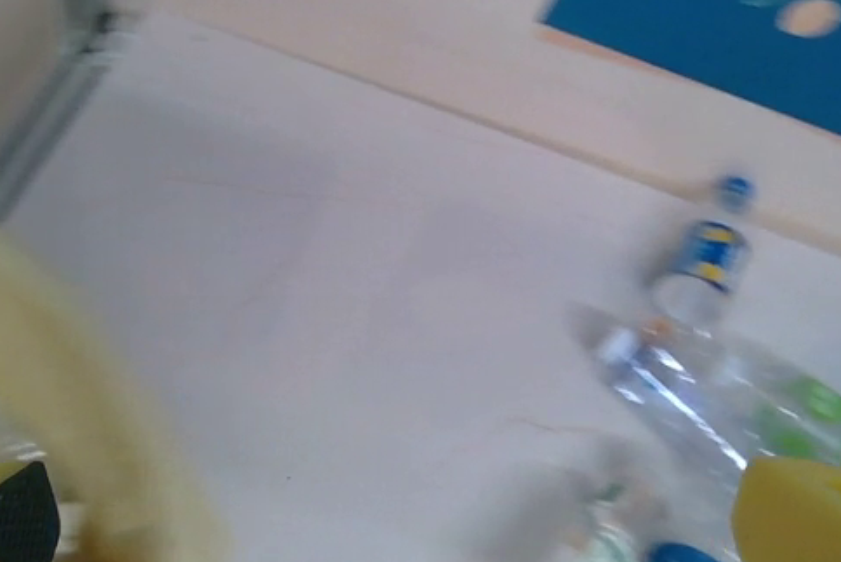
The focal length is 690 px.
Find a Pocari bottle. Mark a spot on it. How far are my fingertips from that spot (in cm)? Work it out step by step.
Where the fingertips would meet: pixel (392, 493), depth: about 9.4 cm
Pocari bottle: pixel (695, 291), depth: about 55.7 cm
Ahead = object depth - fingertip depth = 55.7 - 9.4 = 46.3 cm
Right of the fingertips: about 25.6 cm
Down from the fingertips: about 0.8 cm
Total distance = sqrt(ahead^2 + right^2 + down^2) = sqrt(46.3^2 + 25.6^2 + 0.8^2) = 52.9 cm
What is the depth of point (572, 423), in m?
0.527
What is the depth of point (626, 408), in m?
0.547
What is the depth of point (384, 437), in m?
0.481
